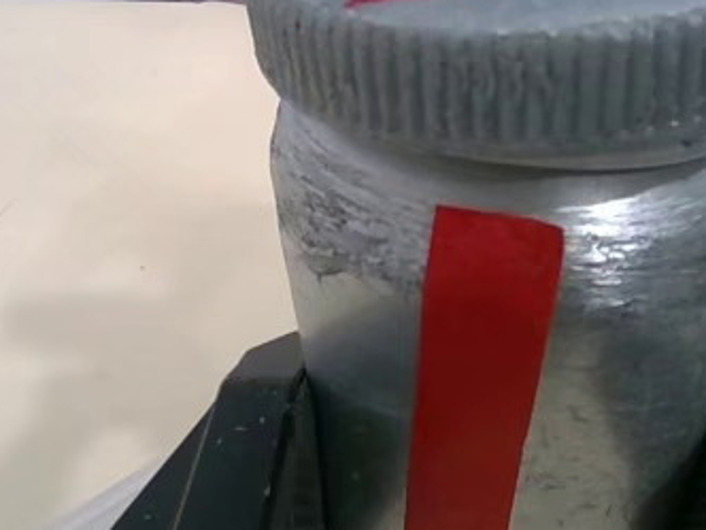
Tell me the distance from the camera to the silvery jar at x=515, y=494. (in inches) No need to be exact. Tell me briefly. Answer: I'd estimate 3 inches.
Could you tell me how far apart the spot at x=3, y=328 and the spot at x=596, y=367 really are? (in inches) No need to be exact. Tell me briefly. Answer: Somewhere around 15 inches.
Tell me the distance from the viewpoint to the spot at x=3, y=328. (in inches) No need to be exact. Tell me briefly. Answer: Depth: 15 inches.
What's the spatial distance between the spot at x=368, y=205 and the silvery jar at x=515, y=494? (in inches) No need to be exact. Tell me briefly. Answer: Straight line: 1 inch.
Depth to the spot at x=341, y=499, please. (in inches) No need to be exact. Tell me briefly. Answer: Close to 3 inches.
depth from camera for the spot at x=490, y=450
(in inches) No need to be exact. Tell me briefly. Answer: Maybe 3 inches.
Is the spot at x=368, y=205 nearer than 1 inch to the camera or not? Return a boolean. Answer: false
